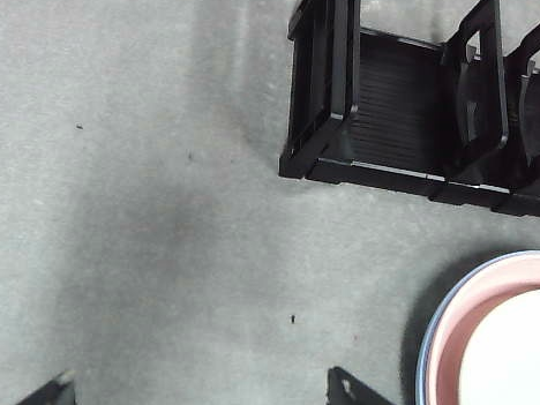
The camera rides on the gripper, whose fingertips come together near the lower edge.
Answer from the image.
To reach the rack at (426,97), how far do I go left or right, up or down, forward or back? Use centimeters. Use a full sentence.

For the jaws to reach the rack at (426,97), they need to travel 16.2 cm right, 4.8 cm up and 29.6 cm forward.

